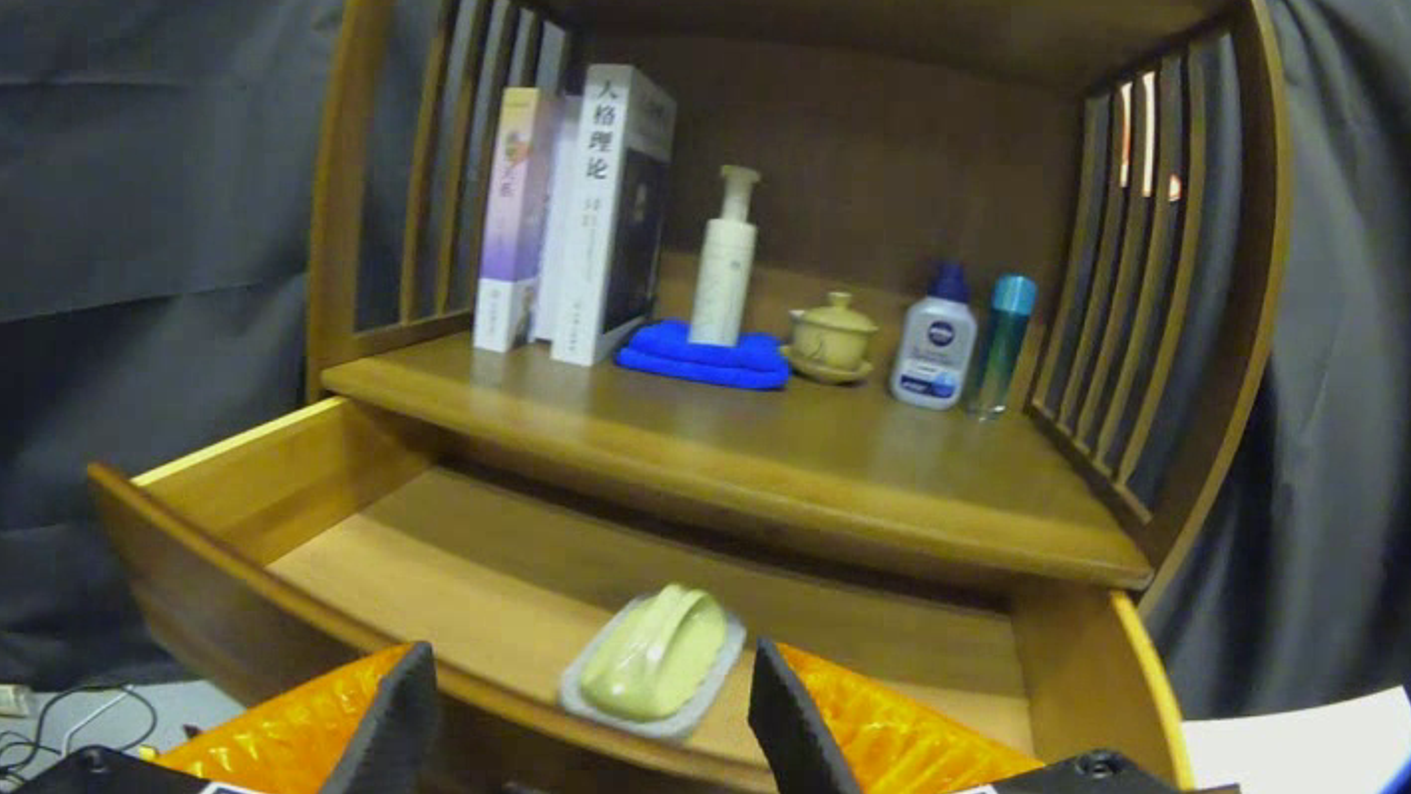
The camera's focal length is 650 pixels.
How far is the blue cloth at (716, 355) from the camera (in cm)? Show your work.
True size ≈ 12.6 cm
Edge pixels: (628, 342), (787, 366)
Size in pixels = √((787 − 628)² + (366 − 342)²) = 161 px
Distance = focal length × true size ÷ size in pixels = 650 × 12.6 ÷ 161 = 50.9 cm
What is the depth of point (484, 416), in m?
0.375
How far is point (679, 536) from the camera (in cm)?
48.1
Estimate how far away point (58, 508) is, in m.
0.646
